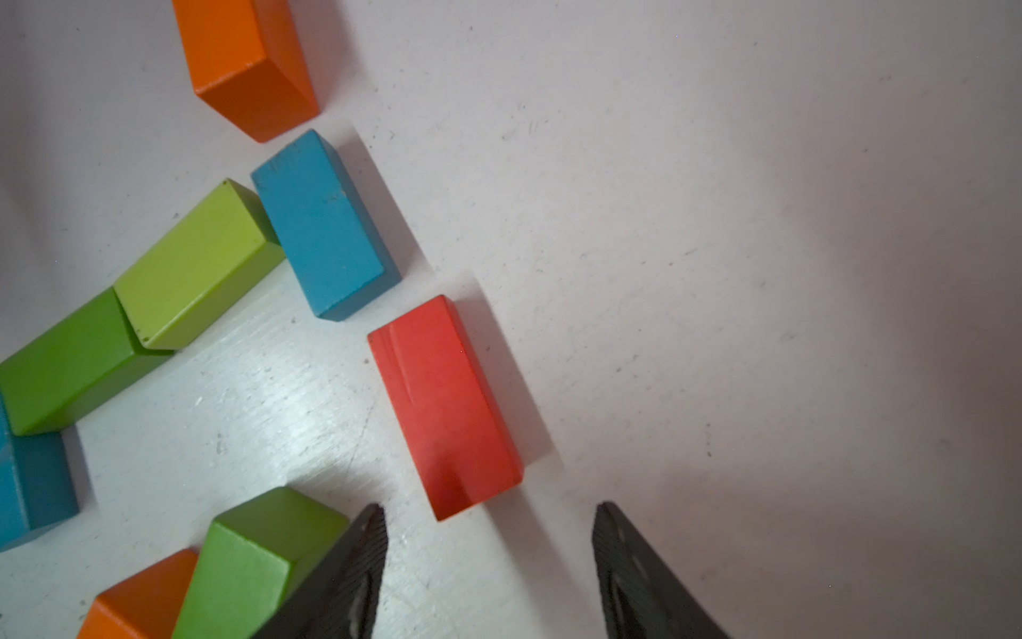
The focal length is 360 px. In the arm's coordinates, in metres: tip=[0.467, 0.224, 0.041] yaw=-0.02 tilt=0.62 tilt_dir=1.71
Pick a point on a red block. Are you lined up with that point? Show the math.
Red block: pixel (463, 449)
Where the gripper would land if it went straight down: (500, 505)
Gap right in the image ≈ -0.012 m
Gap up in the image ≈ 0.015 m
Image right, in the arm's axes = (cos(yaw), sin(yaw)) = (cos(-0.02), sin(-0.02)) = (1.000, -0.020)
Image up, in the arm's axes = (-sin(yaw), cos(yaw)) = (0.020, 1.000)
Move = gap right × image right + gap up × image up = -0.012 × (1.000, -0.020) + 0.015 × (0.020, 1.000) = (-0.012, 0.015) m
Goal = tip + move = (0.467, 0.224) + (-0.012, 0.015) = (0.455, 0.239) m
Distance to move = √((-0.012)² + 0.015²) = 0.019 m
Lined up (within 0.02 m)? 0.019 < 0.02, so yes
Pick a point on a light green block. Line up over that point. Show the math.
Light green block: pixel (197, 271)
Where the gripper would land if it went straight down: (500, 505)
Gap right in the image ≈ -0.113 m
Gap up in the image ≈ 0.071 m
Image right, in the arm's axes = (cos(yaw), sin(yaw)) = (cos(-0.02), sin(-0.02)) = (1.000, -0.020)
Image up, in the arm's axes = (-sin(yaw), cos(yaw)) = (0.020, 1.000)
Move = gap right × image right + gap up × image up = -0.113 × (1.000, -0.020) + 0.071 × (0.020, 1.000) = (-0.112, 0.073) m
Goal = tip + move = (0.467, 0.224) + (-0.112, 0.073) = (0.355, 0.297) m
Distance to move = √((-0.112)² + 0.073²) = 0.134 m
Lined up before the move (within 0.02 m)? 0.134 ≥ 0.02, so no
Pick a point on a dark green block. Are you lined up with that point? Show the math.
Dark green block: pixel (87, 358)
Where the gripper would land if it went straight down: (500, 505)
Gap right in the image ≈ -0.159 m
Gap up in the image ≈ 0.041 m
Image right, in the arm's axes = (cos(yaw), sin(yaw)) = (cos(-0.02), sin(-0.02)) = (1.000, -0.020)
Image up, in the arm's axes = (-sin(yaw), cos(yaw)) = (0.020, 1.000)
Move = gap right × image right + gap up × image up = -0.159 × (1.000, -0.020) + 0.041 × (0.020, 1.000) = (-0.158, 0.044) m
Goal = tip + move = (0.467, 0.224) + (-0.158, 0.044) = (0.309, 0.268) m
Distance to move = √((-0.158)² + 0.044²) = 0.164 m
Lined up (within 0.02 m)? 0.164 ≥ 0.02, so no
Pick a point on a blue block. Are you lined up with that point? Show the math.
Blue block: pixel (317, 214)
Where the gripper would land if it went straight down: (500, 505)
Gap right in the image ≈ -0.066 m
Gap up in the image ≈ 0.089 m
Image right, in the arm's axes = (cos(yaw), sin(yaw)) = (cos(-0.02), sin(-0.02)) = (1.000, -0.020)
Image up, in the arm's axes = (-sin(yaw), cos(yaw)) = (0.020, 1.000)
Move = gap right × image right + gap up × image up = -0.066 × (1.000, -0.020) + 0.089 × (0.020, 1.000) = (-0.064, 0.090) m
Goal = tip + move = (0.467, 0.224) + (-0.064, 0.090) = (0.403, 0.314) m
Distance to move = √((-0.064)² + 0.090²) = 0.110 m
Lined up (within 0.02 m)? 0.110 ≥ 0.02, so no
